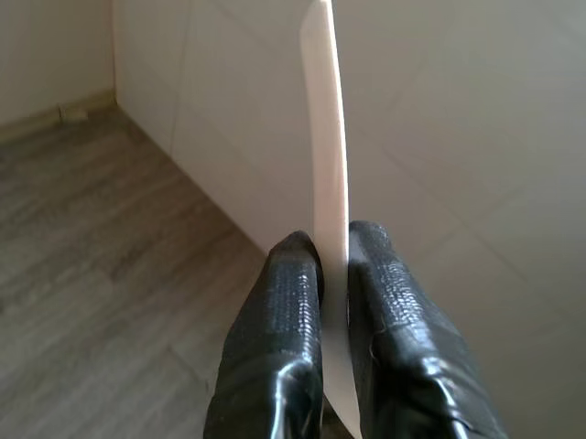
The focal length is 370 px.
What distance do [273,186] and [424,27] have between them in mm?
432

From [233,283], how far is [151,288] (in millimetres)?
180

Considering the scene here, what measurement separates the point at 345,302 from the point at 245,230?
2.838 ft

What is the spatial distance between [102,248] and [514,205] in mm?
785

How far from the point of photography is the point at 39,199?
81.6cm

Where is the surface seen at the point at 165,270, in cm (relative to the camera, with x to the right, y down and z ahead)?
(-27.8, 12.5, 82.3)

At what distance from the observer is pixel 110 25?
78.9cm

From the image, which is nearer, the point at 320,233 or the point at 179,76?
the point at 320,233

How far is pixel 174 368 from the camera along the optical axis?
2.411ft

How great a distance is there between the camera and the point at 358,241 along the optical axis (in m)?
0.078

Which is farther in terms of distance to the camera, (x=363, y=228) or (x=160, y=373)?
(x=160, y=373)

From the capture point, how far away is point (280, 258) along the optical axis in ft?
0.240

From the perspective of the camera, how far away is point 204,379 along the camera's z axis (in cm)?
74.1

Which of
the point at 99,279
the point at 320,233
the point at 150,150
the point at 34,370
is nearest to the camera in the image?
the point at 320,233

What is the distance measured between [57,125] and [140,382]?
637 mm

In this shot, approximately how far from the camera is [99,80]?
0.869 meters

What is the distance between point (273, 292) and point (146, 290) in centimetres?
80.6

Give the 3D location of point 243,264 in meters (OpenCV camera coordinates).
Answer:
(-0.111, 0.121, 0.886)

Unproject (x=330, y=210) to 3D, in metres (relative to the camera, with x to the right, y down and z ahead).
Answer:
(0.009, -0.001, 0.077)

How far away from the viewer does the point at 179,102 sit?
84.2 cm

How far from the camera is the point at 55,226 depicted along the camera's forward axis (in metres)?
0.803

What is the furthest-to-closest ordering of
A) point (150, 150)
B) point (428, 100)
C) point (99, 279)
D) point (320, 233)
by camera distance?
point (150, 150) → point (99, 279) → point (428, 100) → point (320, 233)

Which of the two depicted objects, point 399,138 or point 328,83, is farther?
point 399,138
